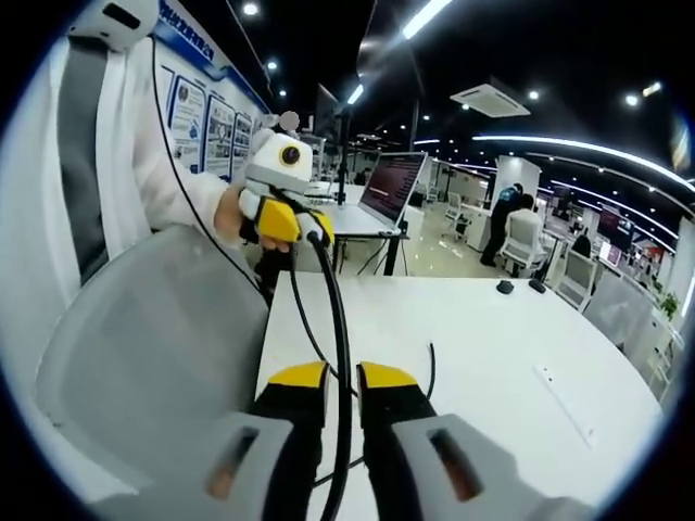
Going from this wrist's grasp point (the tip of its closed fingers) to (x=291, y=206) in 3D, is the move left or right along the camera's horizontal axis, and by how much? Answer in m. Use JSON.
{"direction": "left", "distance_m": 0.063}

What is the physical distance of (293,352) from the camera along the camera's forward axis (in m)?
0.385

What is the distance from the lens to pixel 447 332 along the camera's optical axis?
48.1cm

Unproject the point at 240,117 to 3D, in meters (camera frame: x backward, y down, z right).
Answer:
(-2.690, -2.188, -1.611)

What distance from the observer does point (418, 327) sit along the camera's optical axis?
49.3 centimetres

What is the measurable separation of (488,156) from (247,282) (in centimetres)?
652.8

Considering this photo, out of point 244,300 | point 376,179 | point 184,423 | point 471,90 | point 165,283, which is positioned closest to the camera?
point 184,423

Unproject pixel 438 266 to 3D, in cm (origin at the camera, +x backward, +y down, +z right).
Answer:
(-294.8, 5.8, 123.9)

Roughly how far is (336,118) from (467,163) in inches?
194.90

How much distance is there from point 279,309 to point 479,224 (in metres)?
4.229

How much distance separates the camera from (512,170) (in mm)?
4502

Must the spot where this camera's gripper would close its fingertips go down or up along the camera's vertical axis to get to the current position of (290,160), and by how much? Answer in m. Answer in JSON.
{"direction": "up", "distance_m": 0.182}

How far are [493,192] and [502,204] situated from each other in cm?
266.9

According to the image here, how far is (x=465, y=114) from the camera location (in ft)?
11.071

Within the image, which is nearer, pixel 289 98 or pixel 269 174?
pixel 269 174

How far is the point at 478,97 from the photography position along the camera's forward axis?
83.23 inches

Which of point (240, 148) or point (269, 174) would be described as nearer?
point (269, 174)

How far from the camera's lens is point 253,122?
330.0 cm

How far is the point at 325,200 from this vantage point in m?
1.537

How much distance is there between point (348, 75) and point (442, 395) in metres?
4.085

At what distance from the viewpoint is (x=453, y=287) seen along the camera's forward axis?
0.704 metres

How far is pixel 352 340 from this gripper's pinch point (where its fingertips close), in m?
0.324

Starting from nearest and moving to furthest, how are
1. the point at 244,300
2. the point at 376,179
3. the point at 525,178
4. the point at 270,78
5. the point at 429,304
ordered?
the point at 244,300 < the point at 429,304 < the point at 376,179 < the point at 270,78 < the point at 525,178

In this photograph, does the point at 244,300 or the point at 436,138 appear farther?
the point at 436,138

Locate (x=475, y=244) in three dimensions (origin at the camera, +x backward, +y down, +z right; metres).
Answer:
(-3.842, -0.329, 2.417)

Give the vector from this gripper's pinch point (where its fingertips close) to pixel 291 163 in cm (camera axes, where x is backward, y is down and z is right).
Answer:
(-12.2, -17.8, -6.9)

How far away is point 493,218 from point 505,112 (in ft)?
5.702
